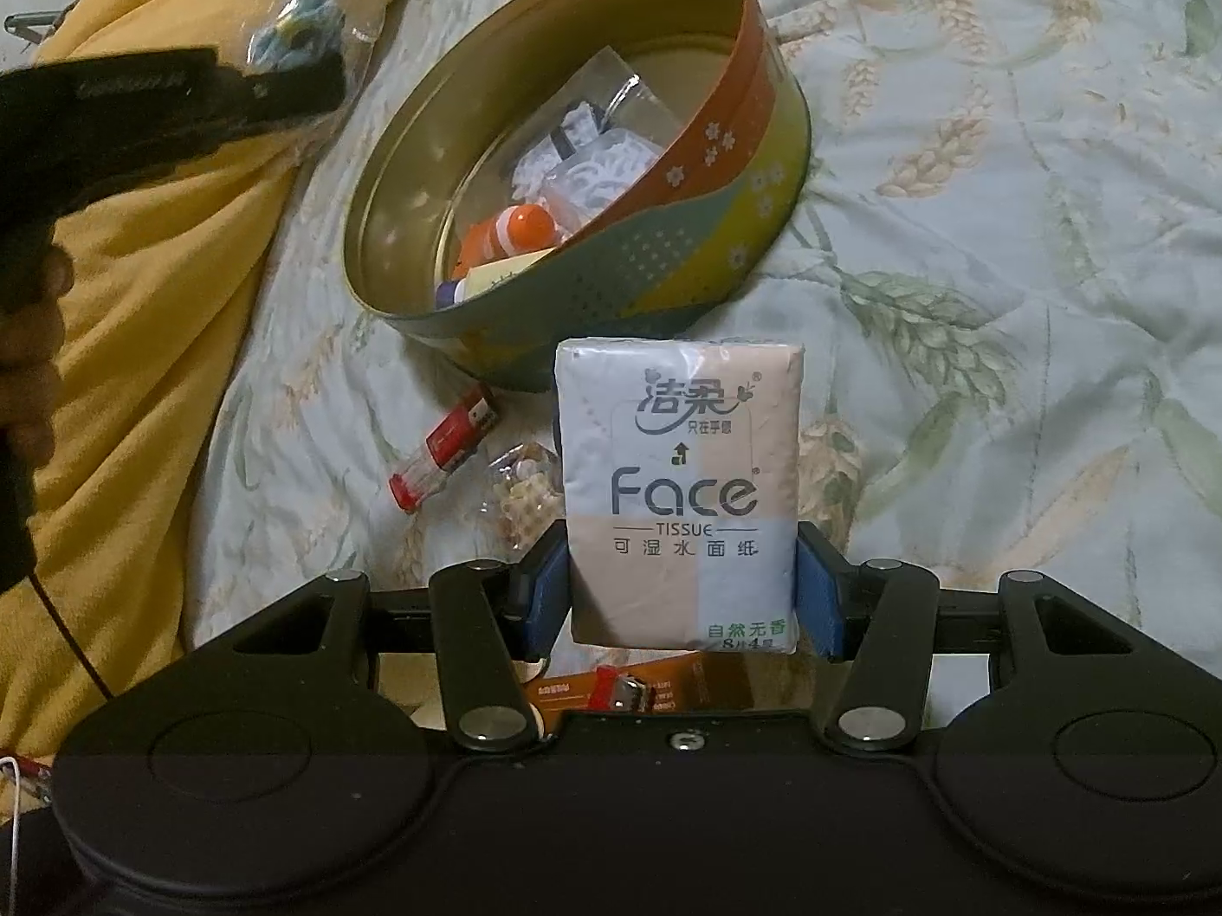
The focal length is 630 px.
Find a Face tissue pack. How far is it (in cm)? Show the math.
Pixel: (677, 437)
Endpoints: (672, 648), (679, 342)
Size in the image = sqrt((679 - 672)^2 + (648 - 342)^2) = 306 px
True size: about 6.2 cm
Distance = focal length * true size / size in the image = 630 * 6.2 / 306 = 12.8 cm
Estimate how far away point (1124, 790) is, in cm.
4.1
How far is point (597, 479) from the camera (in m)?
0.122
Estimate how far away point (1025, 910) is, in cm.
3.3
